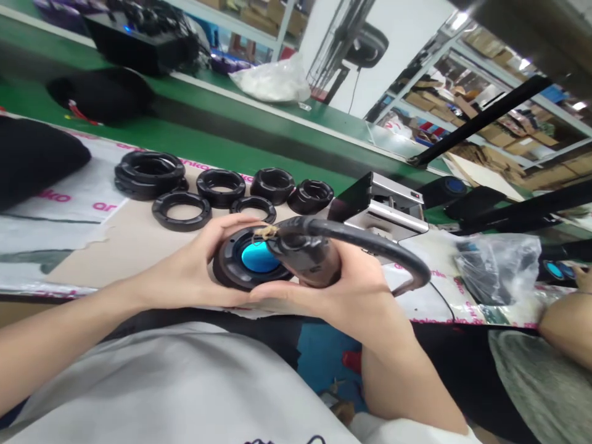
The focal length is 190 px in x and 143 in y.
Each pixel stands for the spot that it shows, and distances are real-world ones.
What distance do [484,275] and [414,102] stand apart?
1.989 metres

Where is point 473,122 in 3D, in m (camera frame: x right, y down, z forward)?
(0.589, -0.442, 0.632)

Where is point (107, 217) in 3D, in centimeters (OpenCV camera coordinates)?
(-28.0, -0.9, 28.5)

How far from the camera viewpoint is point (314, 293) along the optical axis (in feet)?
0.503

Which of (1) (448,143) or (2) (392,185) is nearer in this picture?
(2) (392,185)

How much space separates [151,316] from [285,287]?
0.423 m

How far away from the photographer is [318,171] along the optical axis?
1.739 ft

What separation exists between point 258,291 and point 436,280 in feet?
1.603

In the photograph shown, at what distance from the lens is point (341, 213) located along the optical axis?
452mm

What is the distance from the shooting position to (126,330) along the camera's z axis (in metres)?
0.364

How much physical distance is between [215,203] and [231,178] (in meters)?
0.067

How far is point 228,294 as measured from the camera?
0.180m

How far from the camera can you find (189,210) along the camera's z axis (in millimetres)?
334

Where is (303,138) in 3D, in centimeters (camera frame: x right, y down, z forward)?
(2.6, -37.5, 63.9)

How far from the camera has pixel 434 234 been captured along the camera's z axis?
56.9cm

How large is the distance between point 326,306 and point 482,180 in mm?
1334

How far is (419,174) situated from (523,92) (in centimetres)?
39.5

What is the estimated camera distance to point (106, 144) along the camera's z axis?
1.090 feet

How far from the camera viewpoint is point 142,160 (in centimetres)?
29.7
